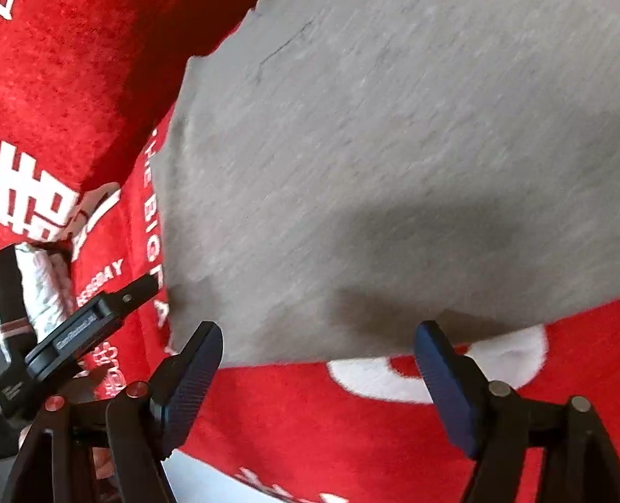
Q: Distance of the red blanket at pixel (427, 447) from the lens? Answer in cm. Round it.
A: 14
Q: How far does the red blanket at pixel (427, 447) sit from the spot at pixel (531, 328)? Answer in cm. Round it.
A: 8
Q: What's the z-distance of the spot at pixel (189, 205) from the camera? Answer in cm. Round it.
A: 25
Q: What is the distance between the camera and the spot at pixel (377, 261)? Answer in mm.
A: 151
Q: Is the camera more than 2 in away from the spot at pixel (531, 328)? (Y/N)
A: Y
